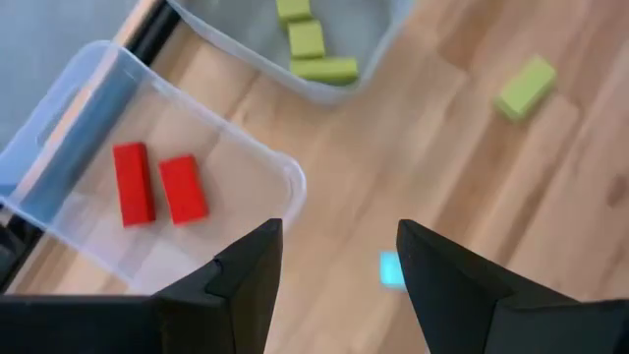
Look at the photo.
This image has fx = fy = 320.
Dragging the mouse pointer from the yellow-green cube at [305, 30] to the yellow-green bar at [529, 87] in this image, which way would it move, right or left? -> right
Does a band rising from the image's bottom edge touch the yellow-green bar before it touches the yellow-green cube at [305, 30]? -> yes
In a y-up frame laid over the photo, is the y component of the offset vector from the yellow-green bar toward the red block at [178, 168] positive or negative? -> negative
Printed on a clear overhead transparency and flipped over, which side of the yellow-green cube at [305, 30] would the yellow-green bar show up on, right or left? -> left
Counting pixel columns from the left edge, does the red block at [178, 168] come after the middle column? -> no
If the image is covered over from the bottom upward, is the small teal block at [391, 276] hidden before the red block at [178, 168]? -> yes
